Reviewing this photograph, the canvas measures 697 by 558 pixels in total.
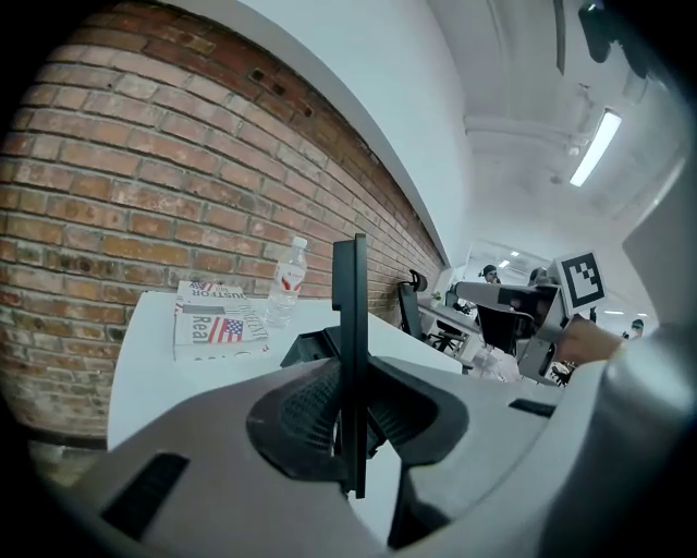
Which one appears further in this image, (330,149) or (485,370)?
(485,370)

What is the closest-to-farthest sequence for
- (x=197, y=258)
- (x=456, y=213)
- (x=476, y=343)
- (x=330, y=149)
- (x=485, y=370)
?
1. (x=197, y=258)
2. (x=330, y=149)
3. (x=456, y=213)
4. (x=476, y=343)
5. (x=485, y=370)

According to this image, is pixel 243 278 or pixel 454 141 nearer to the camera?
pixel 243 278

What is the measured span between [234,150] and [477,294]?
23.04 inches

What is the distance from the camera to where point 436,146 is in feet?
2.58

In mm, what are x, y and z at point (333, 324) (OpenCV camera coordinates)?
(-53, 155, 540)

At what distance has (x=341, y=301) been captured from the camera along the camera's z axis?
104mm

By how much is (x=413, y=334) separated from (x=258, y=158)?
1.27m

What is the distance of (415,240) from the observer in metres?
1.33

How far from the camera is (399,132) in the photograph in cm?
51.4

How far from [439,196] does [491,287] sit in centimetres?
117.2

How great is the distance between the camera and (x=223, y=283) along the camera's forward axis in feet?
1.33

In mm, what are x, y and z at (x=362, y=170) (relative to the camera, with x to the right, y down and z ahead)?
(54, -467, 642)

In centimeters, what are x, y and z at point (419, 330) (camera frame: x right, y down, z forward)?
(58.3, 44.0, 128.0)

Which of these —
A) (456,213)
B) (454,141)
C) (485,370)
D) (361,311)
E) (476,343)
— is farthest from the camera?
(485,370)

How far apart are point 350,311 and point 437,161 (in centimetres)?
120.8

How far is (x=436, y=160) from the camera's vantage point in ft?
2.75

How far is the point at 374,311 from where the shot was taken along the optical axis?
118.6 cm

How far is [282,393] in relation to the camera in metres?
0.06

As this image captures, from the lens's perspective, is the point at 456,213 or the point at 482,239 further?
the point at 482,239

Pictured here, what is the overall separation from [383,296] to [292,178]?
99.7 centimetres

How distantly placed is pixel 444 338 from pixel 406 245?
37.70 inches

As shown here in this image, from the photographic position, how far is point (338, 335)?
0.892ft
